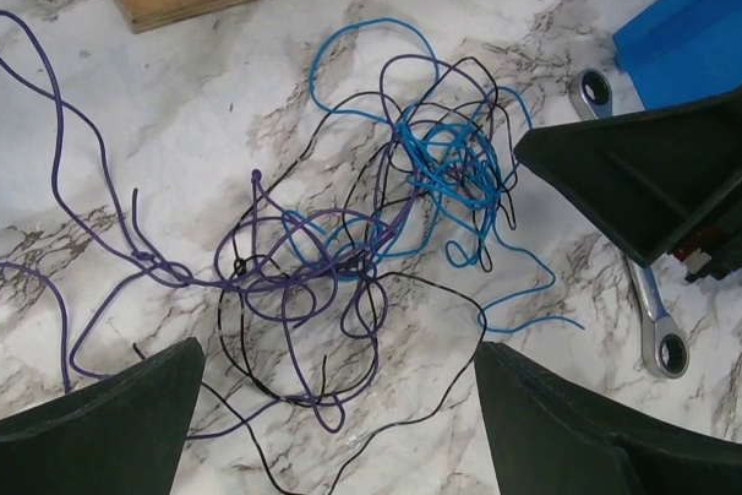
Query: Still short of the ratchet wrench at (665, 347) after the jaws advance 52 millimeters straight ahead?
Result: yes
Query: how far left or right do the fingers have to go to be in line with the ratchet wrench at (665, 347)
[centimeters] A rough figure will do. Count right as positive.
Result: +23
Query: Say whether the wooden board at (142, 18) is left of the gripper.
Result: yes
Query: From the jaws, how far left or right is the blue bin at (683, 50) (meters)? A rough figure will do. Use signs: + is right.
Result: +0.23
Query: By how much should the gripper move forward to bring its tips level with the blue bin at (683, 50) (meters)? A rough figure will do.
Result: 0.27
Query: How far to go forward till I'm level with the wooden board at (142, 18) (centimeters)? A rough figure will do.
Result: 17
